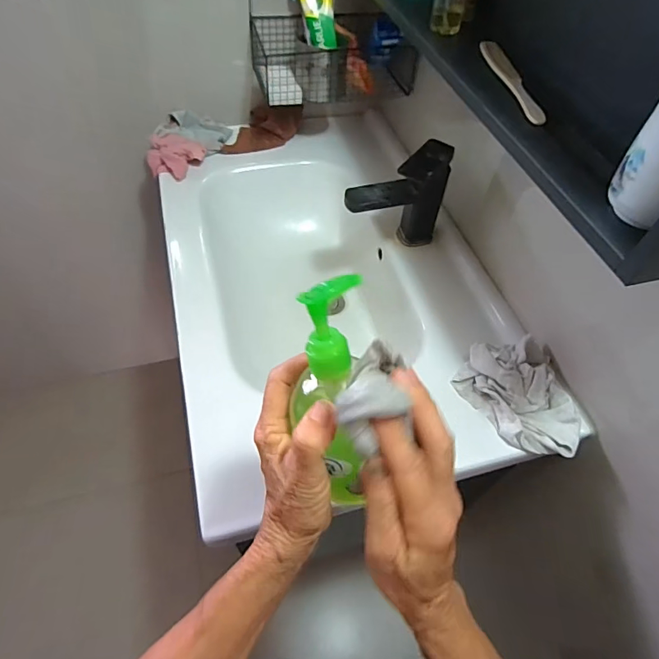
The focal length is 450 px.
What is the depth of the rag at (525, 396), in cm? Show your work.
Edge pixels: (472, 345), (576, 452)
Real span ≈ 19.2 cm
Apparent span = √((576 - 472)² + (452 - 345)²) = 149 px
Depth = focal length × real span / apparent span = 450 × 19.2 / 149 = 58.0 cm
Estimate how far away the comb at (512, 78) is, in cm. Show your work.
Edge pixels: (483, 41), (543, 124)
Real span ≈ 11.3 cm
Apparent span = √((543 - 483)² + (124 - 41)²) = 102 px
Depth = focal length × real span / apparent span = 450 × 11.3 / 102 = 49.9 cm
